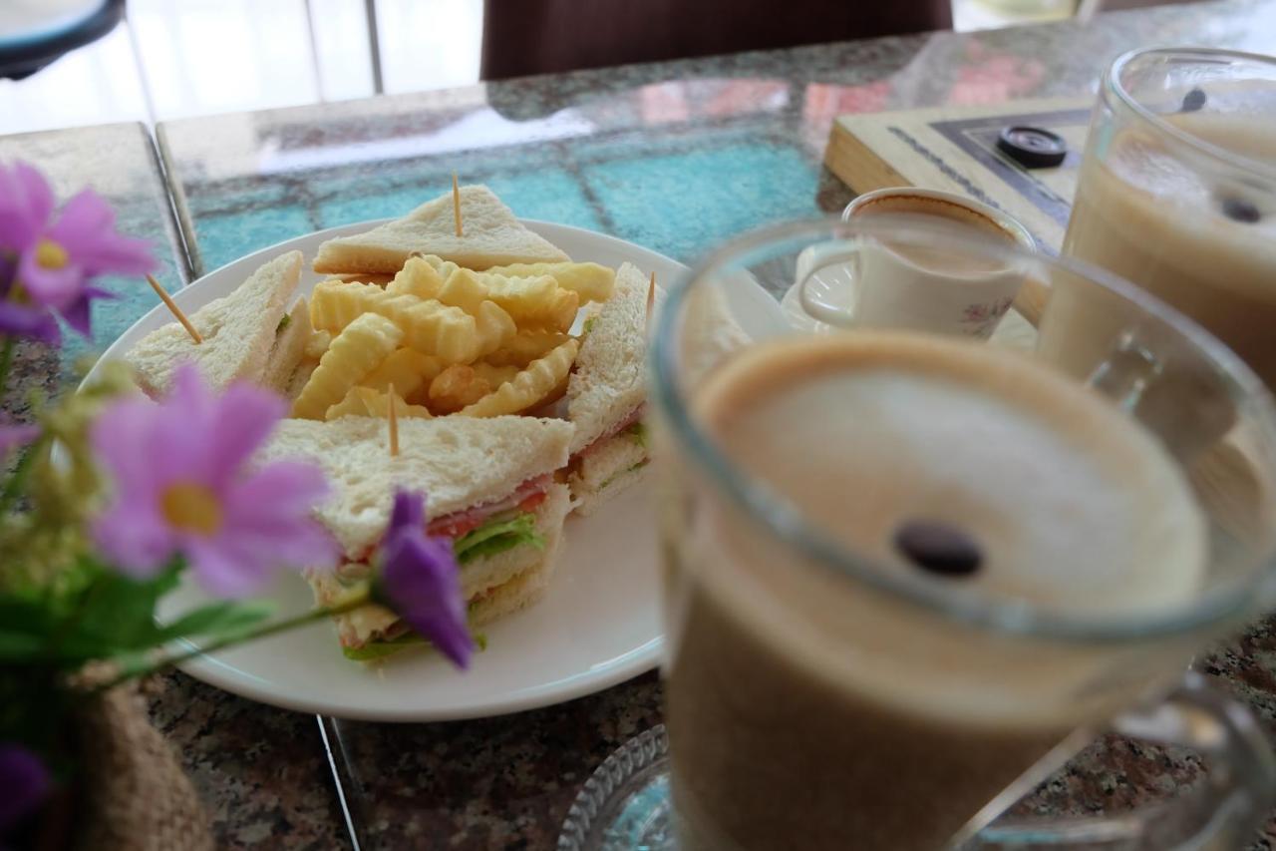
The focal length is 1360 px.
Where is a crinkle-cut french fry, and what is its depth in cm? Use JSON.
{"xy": [532, 290], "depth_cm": 56.5}
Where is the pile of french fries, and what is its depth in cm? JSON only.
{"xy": [446, 340], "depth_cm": 54.0}
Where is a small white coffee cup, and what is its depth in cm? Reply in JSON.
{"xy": [910, 273], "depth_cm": 44.0}
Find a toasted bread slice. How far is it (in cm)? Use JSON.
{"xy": [419, 465], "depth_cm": 50.7}
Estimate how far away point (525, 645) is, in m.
0.473
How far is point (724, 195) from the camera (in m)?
0.721
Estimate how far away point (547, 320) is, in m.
0.577
